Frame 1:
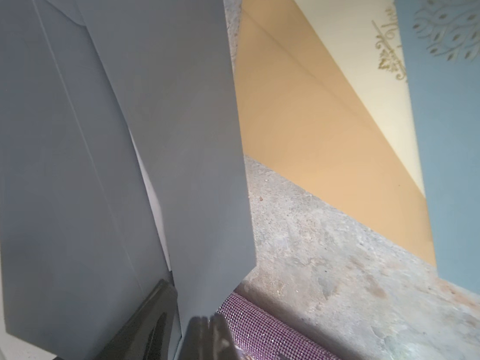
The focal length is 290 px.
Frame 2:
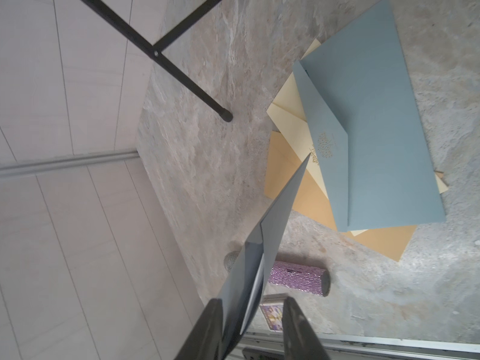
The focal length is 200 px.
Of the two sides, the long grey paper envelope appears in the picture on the right.
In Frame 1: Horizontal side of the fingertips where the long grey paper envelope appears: left
